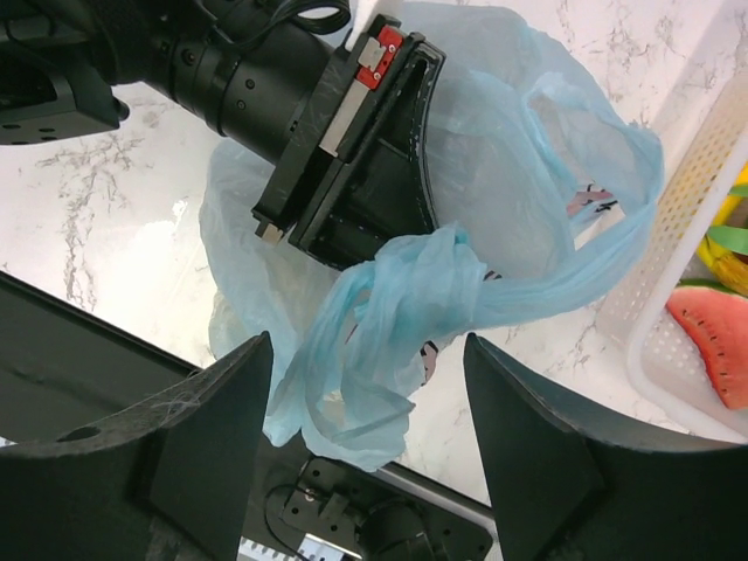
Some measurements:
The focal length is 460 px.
To tap the red slice at (713, 314) on the edge farthest from the gripper, which edge should the gripper aim for, right or left as seen by the camera? Return JSON. Answer: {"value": "right"}
Which direction, left or right, do you sweep the red slice at (713, 314) to get it closer to the gripper, as the camera sees it? Return JSON. Answer: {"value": "left"}
